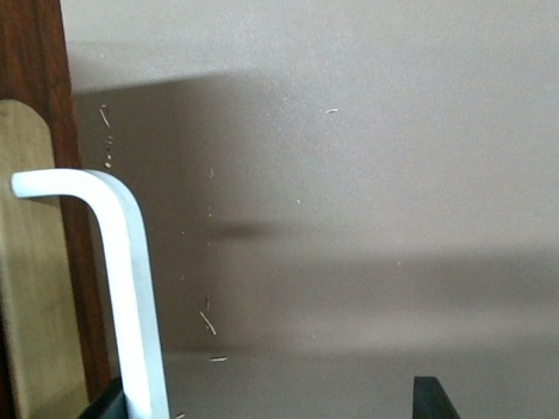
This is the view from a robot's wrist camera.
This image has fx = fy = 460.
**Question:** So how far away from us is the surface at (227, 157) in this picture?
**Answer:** The camera is 27.7 cm from the surface at (227, 157).

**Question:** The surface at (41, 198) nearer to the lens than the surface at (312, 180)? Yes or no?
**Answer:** Yes

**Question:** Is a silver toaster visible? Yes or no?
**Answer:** No

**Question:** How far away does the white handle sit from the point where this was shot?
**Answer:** Close to 13.5 cm.

